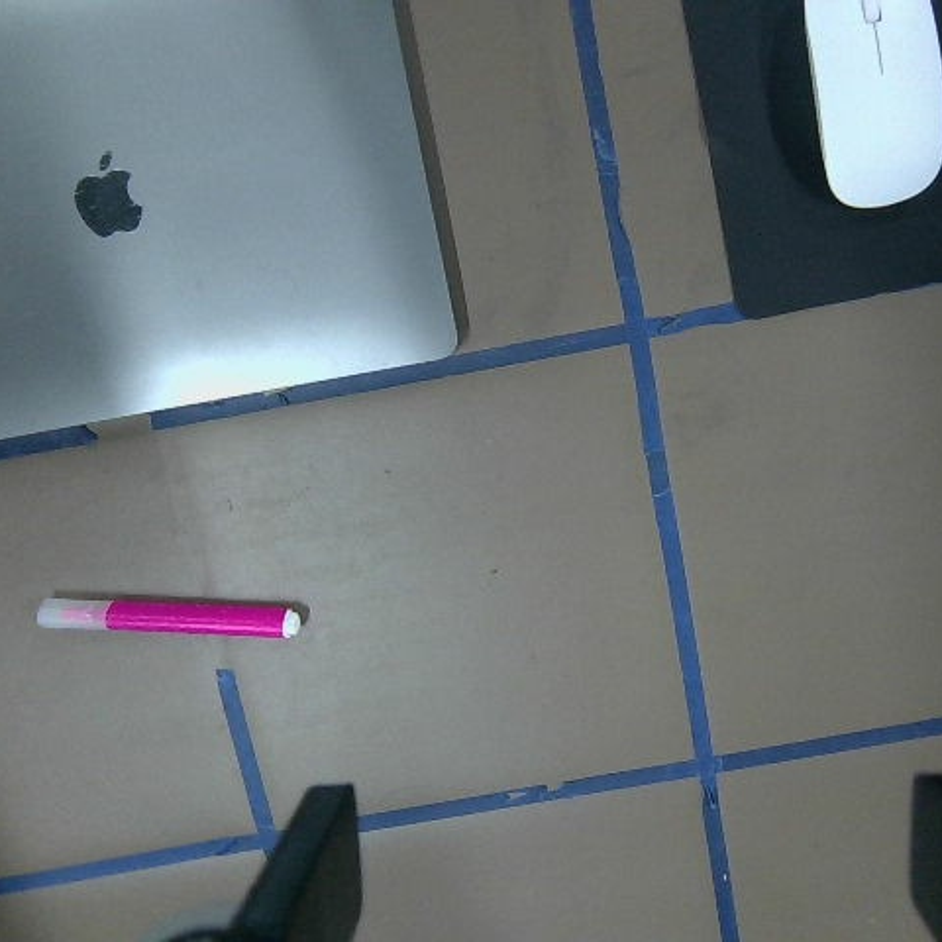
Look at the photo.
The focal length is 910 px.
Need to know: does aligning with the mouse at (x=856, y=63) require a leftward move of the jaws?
No.
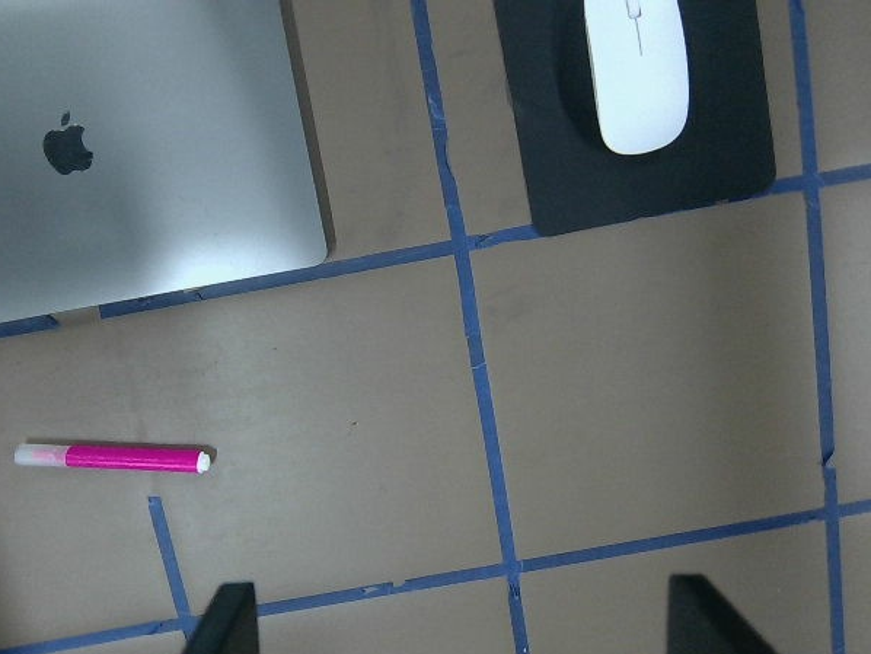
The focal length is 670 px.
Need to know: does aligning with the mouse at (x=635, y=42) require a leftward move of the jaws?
No.
